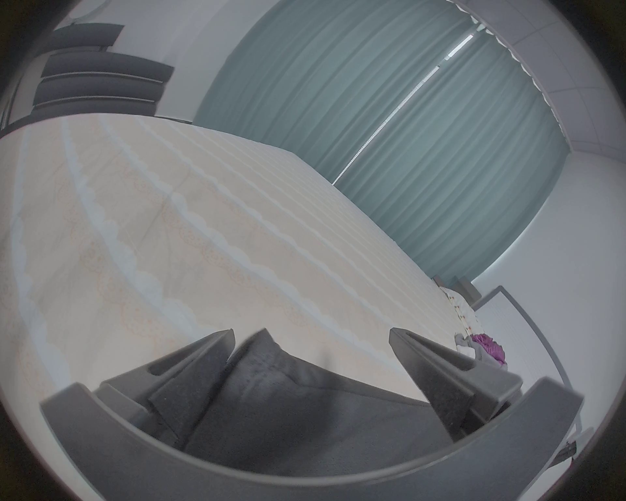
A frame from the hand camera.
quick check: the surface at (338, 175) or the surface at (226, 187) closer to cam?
The surface at (226, 187).
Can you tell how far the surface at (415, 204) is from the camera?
1.248 m.
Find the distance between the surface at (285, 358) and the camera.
0.109 m.
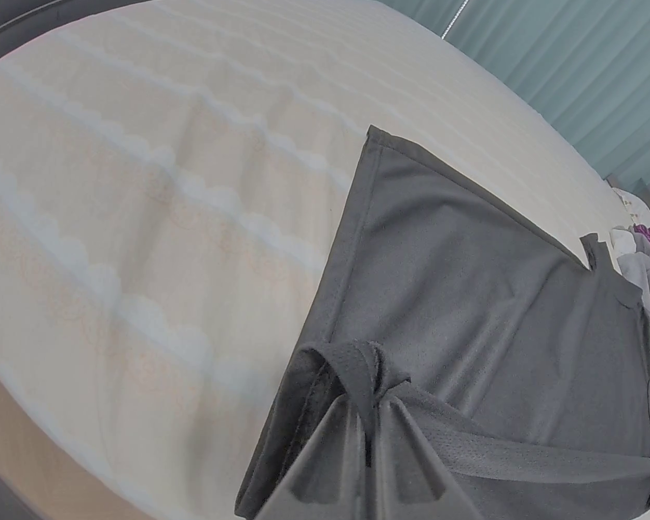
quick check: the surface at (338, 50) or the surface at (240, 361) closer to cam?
The surface at (240, 361).
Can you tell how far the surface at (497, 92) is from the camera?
0.651 m.
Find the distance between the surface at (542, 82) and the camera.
0.989 m.
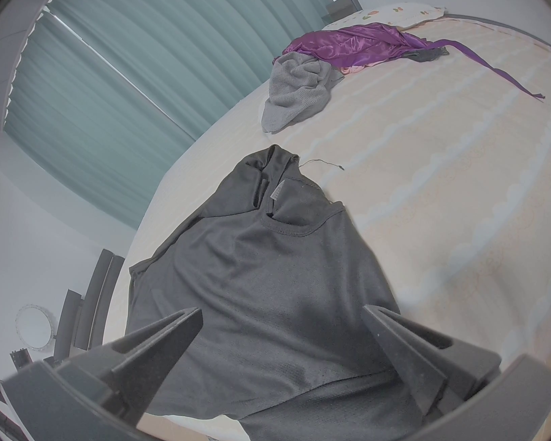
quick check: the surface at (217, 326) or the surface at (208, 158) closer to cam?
The surface at (217, 326).
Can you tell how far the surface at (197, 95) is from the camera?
1.230 m.
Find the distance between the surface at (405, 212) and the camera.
0.133 m.
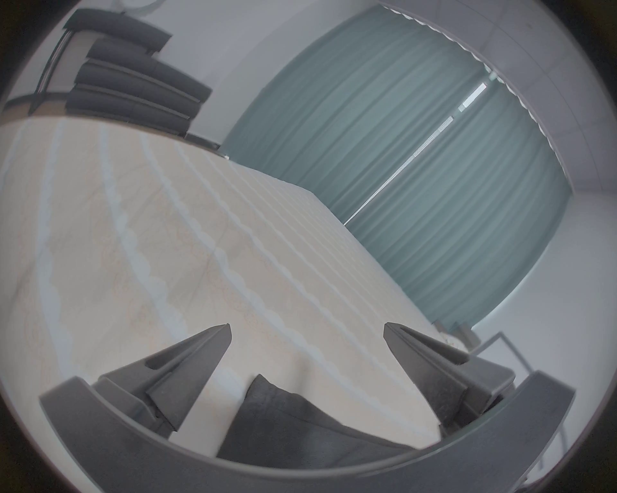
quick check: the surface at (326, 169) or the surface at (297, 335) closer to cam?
The surface at (297, 335).
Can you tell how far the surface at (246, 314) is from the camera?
0.145 m.
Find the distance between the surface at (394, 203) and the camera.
1.259 m.
